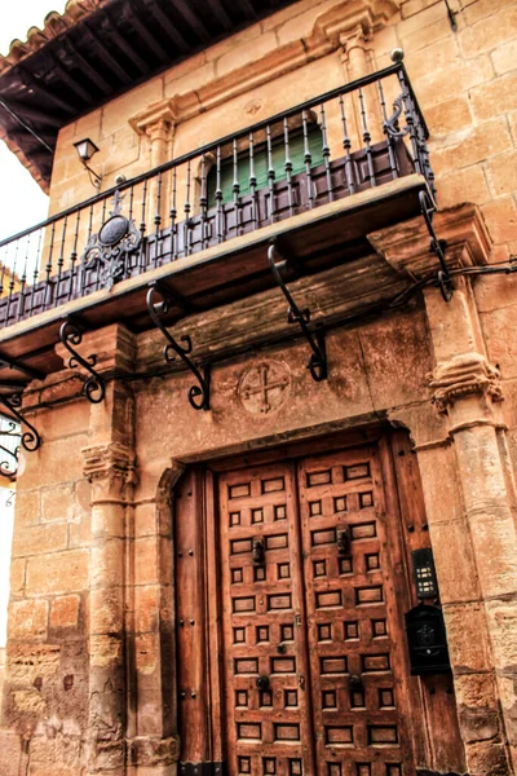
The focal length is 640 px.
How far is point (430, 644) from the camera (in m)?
3.438
